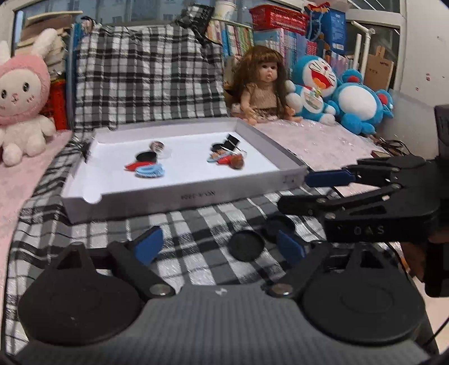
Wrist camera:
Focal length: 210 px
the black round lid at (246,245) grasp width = 3cm.
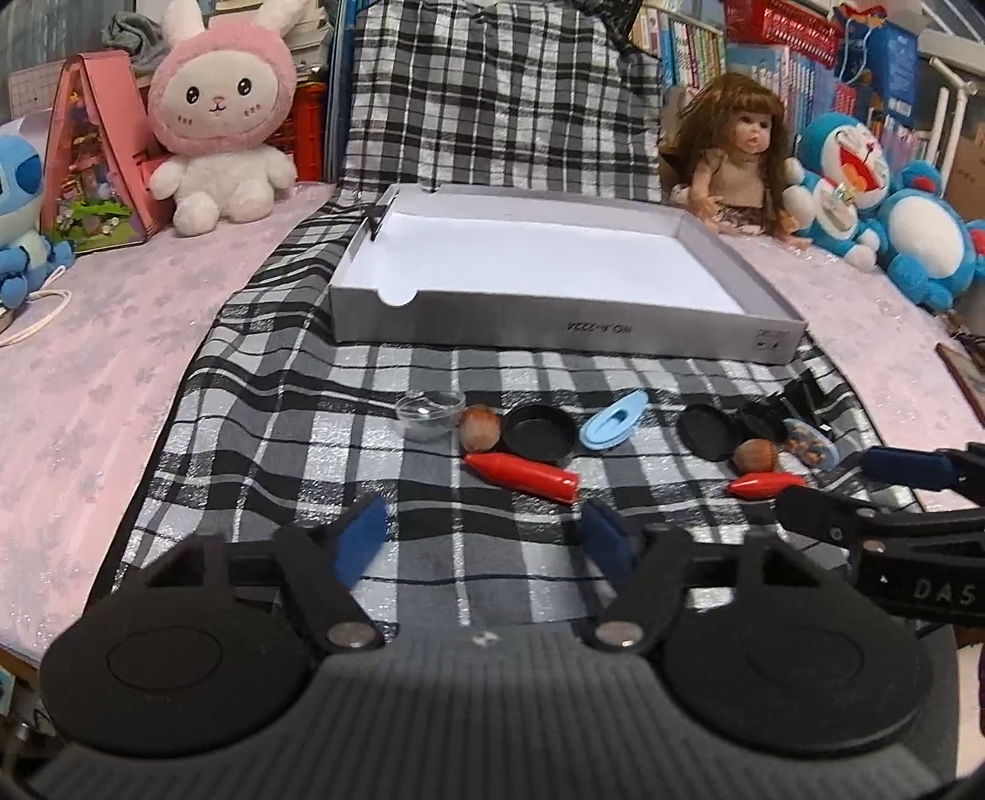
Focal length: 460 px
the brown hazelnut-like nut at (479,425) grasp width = 2cm.
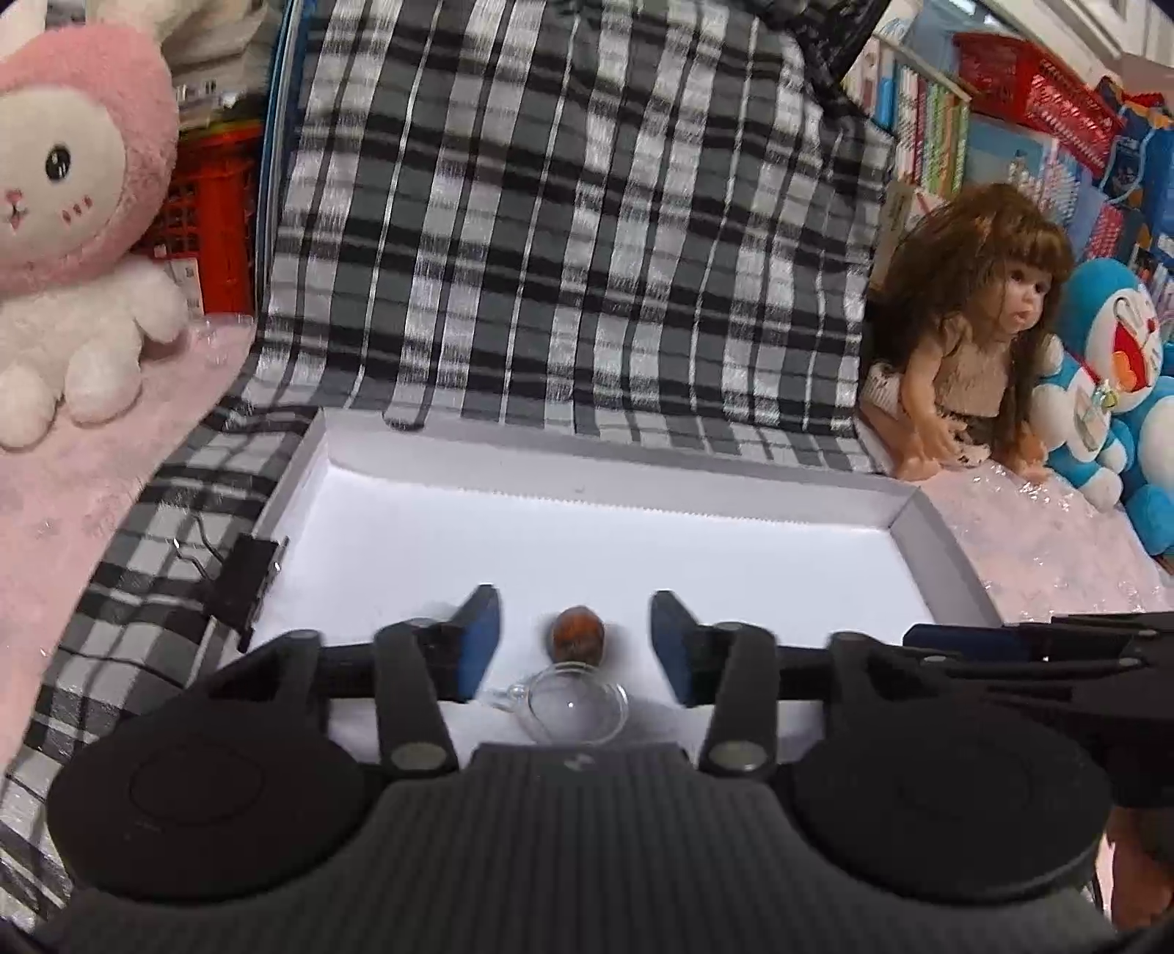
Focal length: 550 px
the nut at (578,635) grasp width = 2cm.
